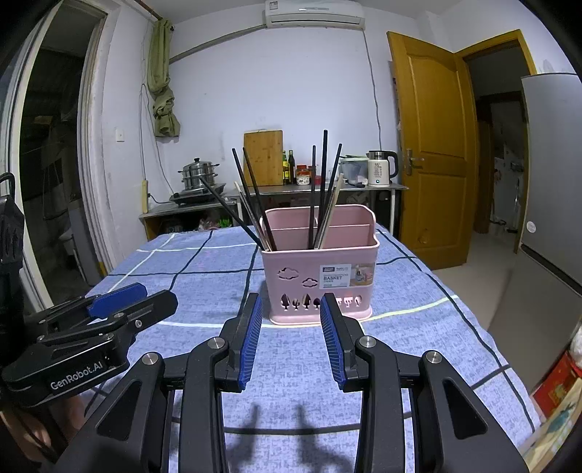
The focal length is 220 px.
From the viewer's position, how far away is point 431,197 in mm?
1402

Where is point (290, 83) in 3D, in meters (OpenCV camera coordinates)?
(0.008, -1.281, 1.440)

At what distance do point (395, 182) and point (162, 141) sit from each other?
1883 millimetres

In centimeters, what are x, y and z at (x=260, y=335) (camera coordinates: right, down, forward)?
(-3.6, 11.7, 27.3)

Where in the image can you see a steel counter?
(306, 189)

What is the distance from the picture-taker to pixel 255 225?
244mm

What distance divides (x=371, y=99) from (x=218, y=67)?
1.306 m

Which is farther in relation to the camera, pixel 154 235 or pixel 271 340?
pixel 154 235

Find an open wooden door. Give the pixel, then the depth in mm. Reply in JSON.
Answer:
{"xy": [429, 146], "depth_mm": 1263}

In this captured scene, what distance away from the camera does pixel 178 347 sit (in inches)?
9.86

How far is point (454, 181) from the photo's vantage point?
4.445 feet

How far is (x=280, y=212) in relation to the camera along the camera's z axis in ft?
1.098

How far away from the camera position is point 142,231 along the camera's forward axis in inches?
52.83

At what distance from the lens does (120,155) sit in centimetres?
105.4

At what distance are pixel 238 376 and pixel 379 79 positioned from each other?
2.093m

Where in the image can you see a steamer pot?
(198, 175)

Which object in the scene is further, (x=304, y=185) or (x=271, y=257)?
(x=304, y=185)

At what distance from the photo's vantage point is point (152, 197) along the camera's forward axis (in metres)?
1.434

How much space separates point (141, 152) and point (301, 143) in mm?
1224

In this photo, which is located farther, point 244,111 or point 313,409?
point 244,111
